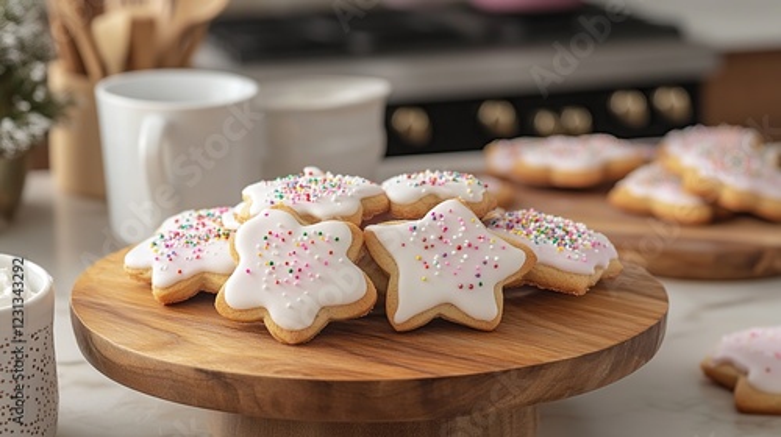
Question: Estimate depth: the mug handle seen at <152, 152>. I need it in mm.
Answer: About 1238 millimetres.

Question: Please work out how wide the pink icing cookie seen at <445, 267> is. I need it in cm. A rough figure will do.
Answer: About 7 centimetres.

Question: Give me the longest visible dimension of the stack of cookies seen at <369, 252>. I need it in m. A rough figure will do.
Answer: About 0.24 metres.

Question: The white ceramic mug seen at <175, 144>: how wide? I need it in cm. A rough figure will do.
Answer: About 10 centimetres.

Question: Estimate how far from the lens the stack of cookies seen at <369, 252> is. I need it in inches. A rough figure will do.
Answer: About 40 inches.

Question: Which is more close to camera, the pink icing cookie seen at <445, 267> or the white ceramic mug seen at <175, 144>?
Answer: The pink icing cookie.

